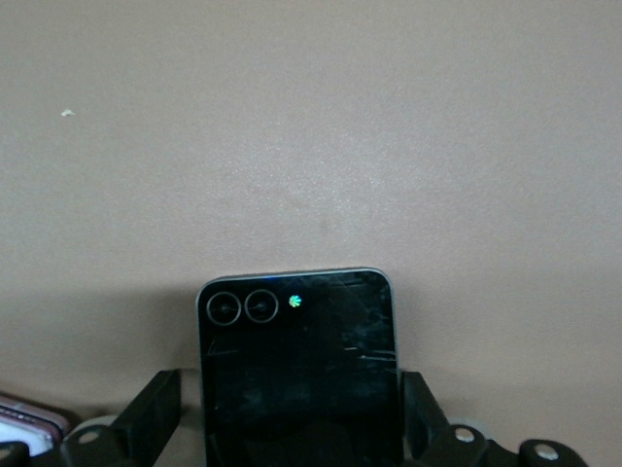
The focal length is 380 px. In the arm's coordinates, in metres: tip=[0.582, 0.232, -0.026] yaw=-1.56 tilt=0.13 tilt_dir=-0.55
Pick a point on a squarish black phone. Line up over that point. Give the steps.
Squarish black phone: pixel (300, 369)
Spot straight below the gripper: (290, 380)
Gap right in the picture ≈ 0.004 m
Gap up in the picture ≈ 0.015 m
Picture right, in the arm's axes = (cos(yaw), sin(yaw)) = (cos(-1.56), sin(-1.56)) = (0.011, -1.000)
Picture up, in the arm's axes = (-sin(yaw), cos(yaw)) = (1.000, 0.011)
Move = gap right × picture right + gap up × picture up = 0.004 × (0.011, -1.000) + 0.015 × (1.000, 0.011) = (0.015, -0.004) m
Goal = tip + move = (0.582, 0.232) + (0.015, -0.004) = (0.597, 0.228) m
Length of the move = √(0.015² + (-0.004)²) = 0.016 m
Lined up before the move (within 0.02 m)? 0.016 < 0.02, so yes
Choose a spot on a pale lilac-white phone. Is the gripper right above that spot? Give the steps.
Pale lilac-white phone: pixel (25, 416)
Spot straight below the gripper: (290, 380)
Gap right in the picture ≈ -0.094 m
Gap up in the picture ≈ -0.001 m
Picture right, in the arm's axes = (cos(yaw), sin(yaw)) = (cos(-1.56), sin(-1.56)) = (0.011, -1.000)
Picture up, in the arm's axes = (-sin(yaw), cos(yaw)) = (1.000, 0.011)
Move = gap right × picture right + gap up × picture up = -0.094 × (0.011, -1.000) + (-0.001) × (1.000, 0.011) = (-0.002, 0.094) m
Goal = tip + move = (0.582, 0.232) + (-0.002, 0.094) = (0.580, 0.326) m
Length of the move = √((-0.002)² + 0.094²) = 0.094 m
Lined up (within 0.02 m)? 0.094 ≥ 0.02, so no
